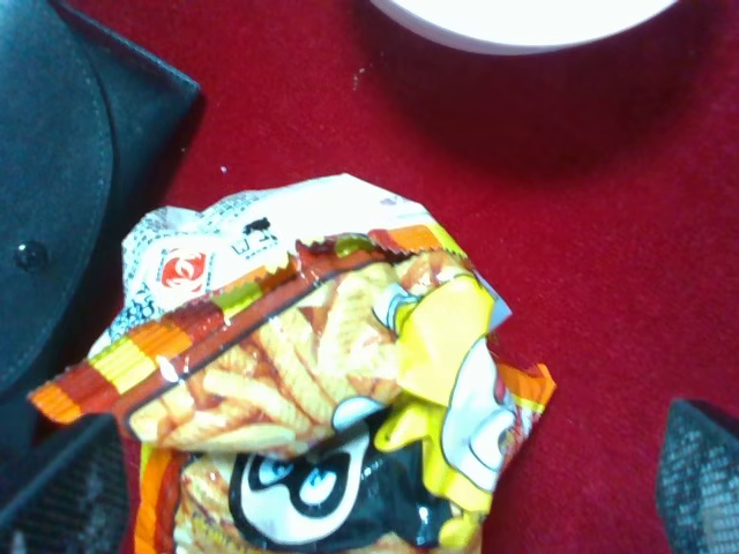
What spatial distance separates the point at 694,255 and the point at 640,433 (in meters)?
0.075

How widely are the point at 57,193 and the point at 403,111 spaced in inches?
5.13

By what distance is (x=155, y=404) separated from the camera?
0.582ft

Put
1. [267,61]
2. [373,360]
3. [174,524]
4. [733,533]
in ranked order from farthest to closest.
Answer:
[267,61] → [174,524] → [373,360] → [733,533]

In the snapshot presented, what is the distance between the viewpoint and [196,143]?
0.882 feet

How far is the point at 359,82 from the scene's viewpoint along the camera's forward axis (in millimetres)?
273

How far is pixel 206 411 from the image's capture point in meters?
0.176

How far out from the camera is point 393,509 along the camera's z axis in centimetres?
17.6

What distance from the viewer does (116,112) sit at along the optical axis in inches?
9.60

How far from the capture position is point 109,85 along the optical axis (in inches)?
9.57

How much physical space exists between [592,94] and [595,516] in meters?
0.169

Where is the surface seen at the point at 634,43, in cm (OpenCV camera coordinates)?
(10.7, -9.6, 28.2)

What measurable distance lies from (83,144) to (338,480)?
0.144 meters

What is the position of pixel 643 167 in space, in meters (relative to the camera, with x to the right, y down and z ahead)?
(0.111, -0.046, 0.282)

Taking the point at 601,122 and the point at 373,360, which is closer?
the point at 373,360

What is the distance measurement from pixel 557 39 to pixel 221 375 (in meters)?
0.135

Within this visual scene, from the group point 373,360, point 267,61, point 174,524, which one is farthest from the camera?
point 267,61

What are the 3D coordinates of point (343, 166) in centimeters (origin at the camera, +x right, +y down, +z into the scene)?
(-0.9, -4.5, 27.3)

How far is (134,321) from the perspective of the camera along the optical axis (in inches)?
7.08

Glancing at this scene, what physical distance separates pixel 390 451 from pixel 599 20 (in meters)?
0.140

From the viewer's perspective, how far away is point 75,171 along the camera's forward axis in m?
0.238

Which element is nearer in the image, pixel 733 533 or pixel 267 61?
pixel 733 533
